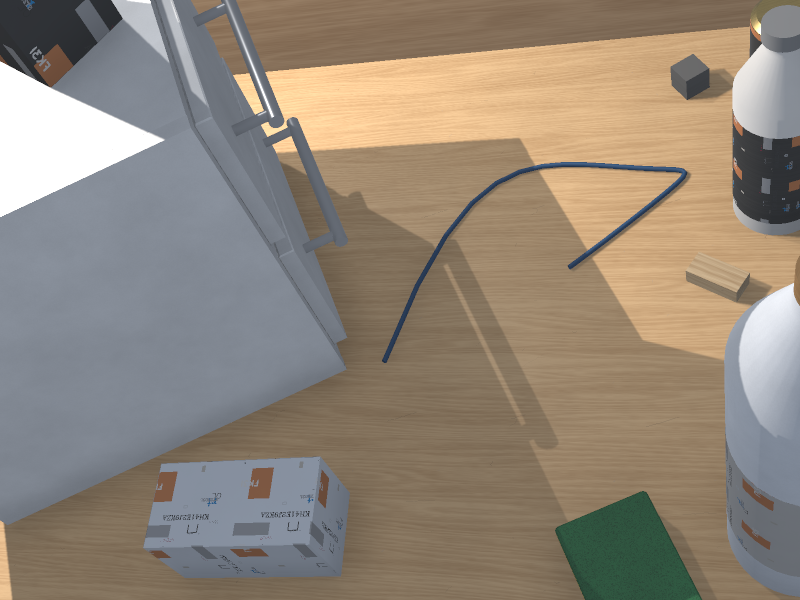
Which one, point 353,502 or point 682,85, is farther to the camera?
point 682,85

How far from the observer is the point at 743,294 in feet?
2.536

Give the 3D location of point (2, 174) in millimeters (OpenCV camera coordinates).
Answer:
(-244, -77, 619)

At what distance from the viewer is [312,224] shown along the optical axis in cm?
93.0

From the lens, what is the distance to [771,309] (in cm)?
46.2

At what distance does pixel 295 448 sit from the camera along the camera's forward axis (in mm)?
806

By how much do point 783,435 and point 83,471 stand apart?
1.853 ft

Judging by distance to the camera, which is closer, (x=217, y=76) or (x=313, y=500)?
(x=313, y=500)

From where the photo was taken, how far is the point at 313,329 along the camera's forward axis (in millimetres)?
779

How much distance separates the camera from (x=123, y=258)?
656mm

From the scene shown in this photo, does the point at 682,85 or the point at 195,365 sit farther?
the point at 682,85

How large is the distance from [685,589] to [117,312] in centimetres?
41.8

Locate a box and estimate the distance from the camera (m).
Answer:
[249,518], 0.704 m

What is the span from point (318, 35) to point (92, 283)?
0.801 metres

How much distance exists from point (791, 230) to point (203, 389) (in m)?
0.476

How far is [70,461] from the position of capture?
80.3cm

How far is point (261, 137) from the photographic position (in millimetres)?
890

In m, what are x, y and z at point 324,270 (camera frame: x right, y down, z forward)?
(-0.067, -0.026, 0.897)
